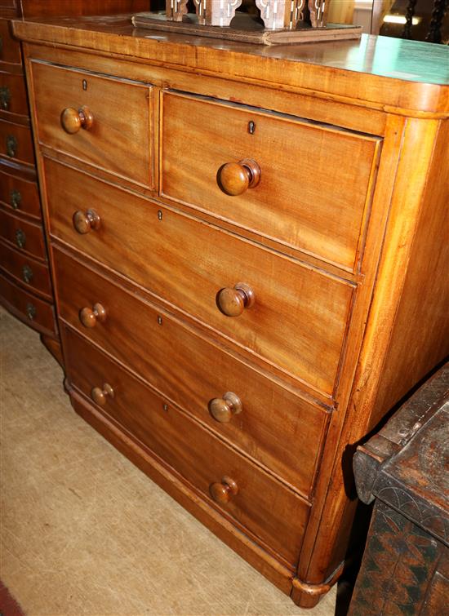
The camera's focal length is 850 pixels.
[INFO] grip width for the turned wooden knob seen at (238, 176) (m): 0.05
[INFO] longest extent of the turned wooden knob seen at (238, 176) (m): 0.08
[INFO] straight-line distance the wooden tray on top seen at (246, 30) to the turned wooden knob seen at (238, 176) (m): 0.32
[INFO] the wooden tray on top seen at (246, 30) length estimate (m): 0.44
